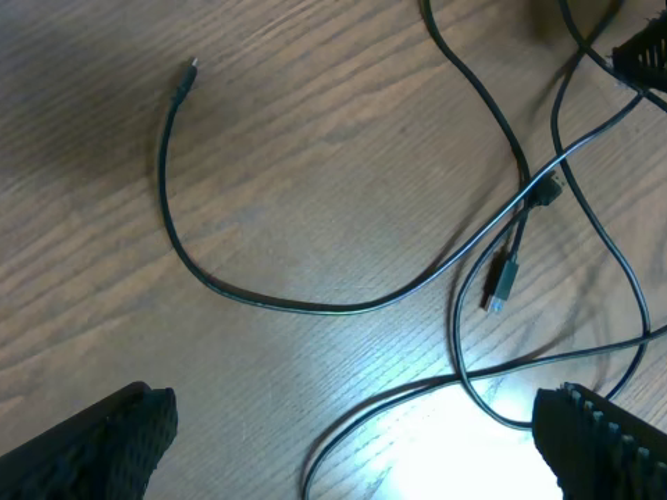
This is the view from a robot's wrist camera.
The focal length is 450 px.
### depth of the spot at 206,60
Roughly 11.6 inches.

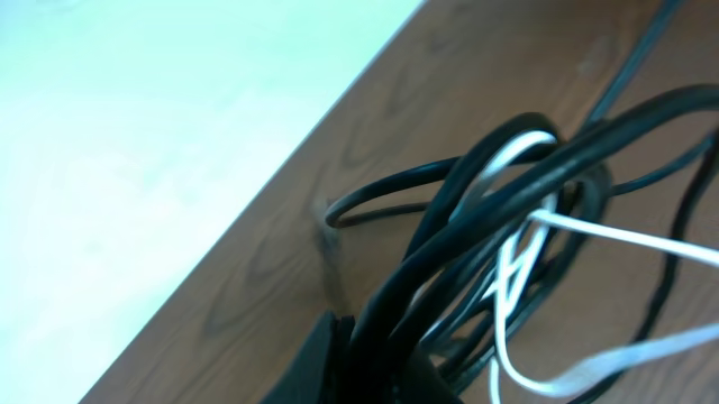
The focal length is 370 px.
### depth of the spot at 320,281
Roughly 17.7 inches.

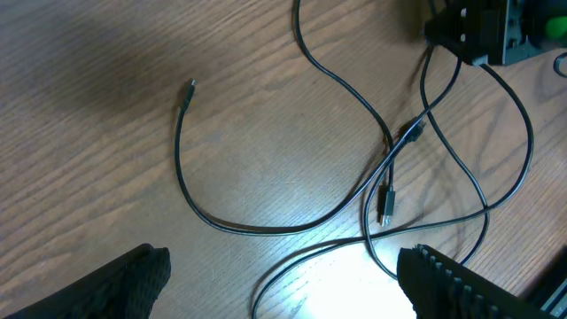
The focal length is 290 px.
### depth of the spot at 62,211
Roughly 10.3 inches.

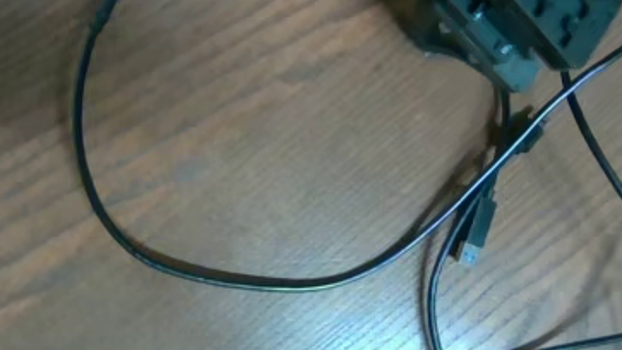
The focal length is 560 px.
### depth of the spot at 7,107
Roughly 11.1 inches.

